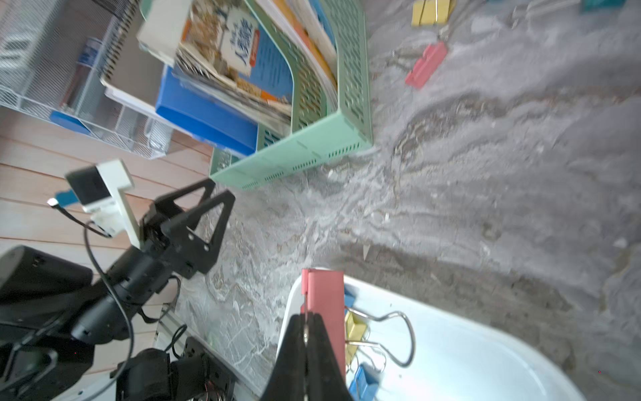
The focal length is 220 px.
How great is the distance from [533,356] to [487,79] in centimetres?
25.3

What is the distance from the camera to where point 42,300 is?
20.1 cm

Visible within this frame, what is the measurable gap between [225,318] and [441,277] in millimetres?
419

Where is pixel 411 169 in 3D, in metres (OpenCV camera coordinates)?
(0.133, -0.033, 0.286)

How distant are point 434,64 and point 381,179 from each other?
0.154m

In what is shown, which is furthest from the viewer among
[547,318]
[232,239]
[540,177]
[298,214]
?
[232,239]

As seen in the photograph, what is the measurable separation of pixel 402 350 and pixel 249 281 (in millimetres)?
295

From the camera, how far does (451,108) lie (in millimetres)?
272

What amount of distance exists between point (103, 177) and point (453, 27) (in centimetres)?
44.4

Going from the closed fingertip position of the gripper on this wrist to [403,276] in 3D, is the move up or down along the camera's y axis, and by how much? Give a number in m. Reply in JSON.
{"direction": "down", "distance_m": 0.035}

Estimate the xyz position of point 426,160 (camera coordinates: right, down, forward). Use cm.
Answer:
(14.7, -4.3, 27.7)

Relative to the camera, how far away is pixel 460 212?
0.240 m

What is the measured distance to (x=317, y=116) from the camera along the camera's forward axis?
37.1 cm

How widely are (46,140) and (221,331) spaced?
57.7 cm

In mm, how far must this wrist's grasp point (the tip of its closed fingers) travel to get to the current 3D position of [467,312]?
203

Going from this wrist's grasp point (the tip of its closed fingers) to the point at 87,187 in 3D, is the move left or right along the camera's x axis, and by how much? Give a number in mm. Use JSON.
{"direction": "left", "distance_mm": 218}

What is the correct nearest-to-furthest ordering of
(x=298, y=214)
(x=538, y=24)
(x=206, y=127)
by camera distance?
(x=538, y=24) → (x=206, y=127) → (x=298, y=214)

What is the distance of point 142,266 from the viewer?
0.807 ft

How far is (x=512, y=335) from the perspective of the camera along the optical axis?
19.4cm

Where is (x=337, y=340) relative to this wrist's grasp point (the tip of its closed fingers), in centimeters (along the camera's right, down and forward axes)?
(1.2, 0.6, 0.1)

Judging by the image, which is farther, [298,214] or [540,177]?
[298,214]

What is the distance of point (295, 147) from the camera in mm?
348

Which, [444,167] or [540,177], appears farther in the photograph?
[444,167]

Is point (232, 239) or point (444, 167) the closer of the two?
point (444, 167)

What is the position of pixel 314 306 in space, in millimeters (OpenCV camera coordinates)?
(3, 43, 94)

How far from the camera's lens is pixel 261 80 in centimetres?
33.3

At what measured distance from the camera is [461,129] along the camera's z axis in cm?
26.0
